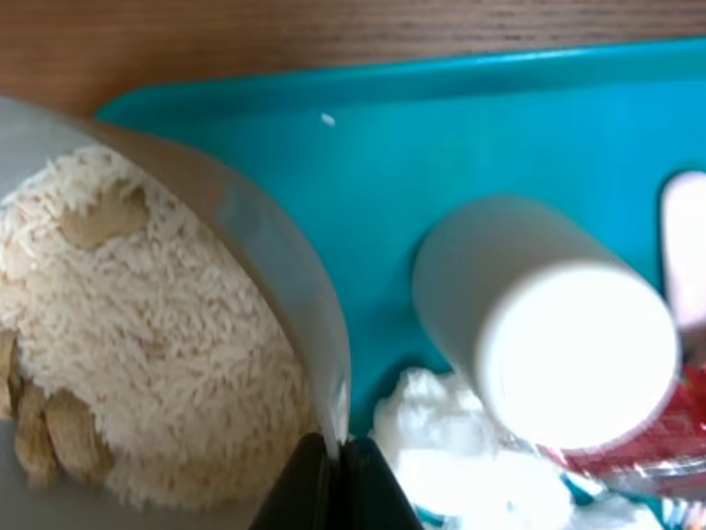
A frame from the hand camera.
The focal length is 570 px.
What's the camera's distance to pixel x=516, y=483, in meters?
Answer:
0.234 meters
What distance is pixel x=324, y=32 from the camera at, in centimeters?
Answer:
22.2 centimeters
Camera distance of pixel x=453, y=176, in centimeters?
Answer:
23.2 centimeters
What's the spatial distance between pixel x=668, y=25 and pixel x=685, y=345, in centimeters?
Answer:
12.9 centimeters
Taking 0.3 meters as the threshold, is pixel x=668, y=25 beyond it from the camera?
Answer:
no
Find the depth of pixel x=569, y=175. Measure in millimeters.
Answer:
232 millimeters
